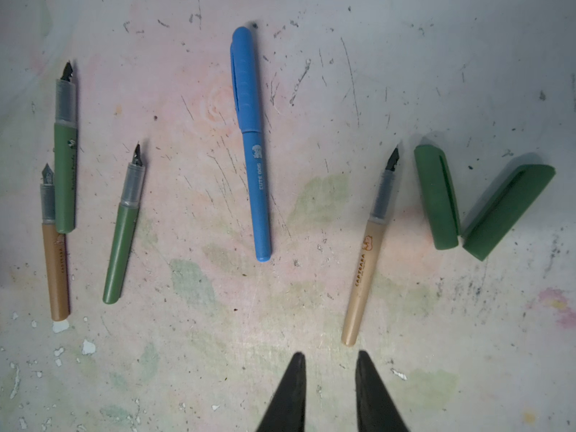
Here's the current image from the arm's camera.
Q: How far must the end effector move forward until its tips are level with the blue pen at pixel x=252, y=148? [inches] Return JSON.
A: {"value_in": 3.9}
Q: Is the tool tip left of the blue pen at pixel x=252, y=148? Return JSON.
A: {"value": false}
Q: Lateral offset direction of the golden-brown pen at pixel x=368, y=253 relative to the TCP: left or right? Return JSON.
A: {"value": "right"}
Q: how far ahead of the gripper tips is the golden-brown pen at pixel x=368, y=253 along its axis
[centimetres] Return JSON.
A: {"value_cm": 6.6}
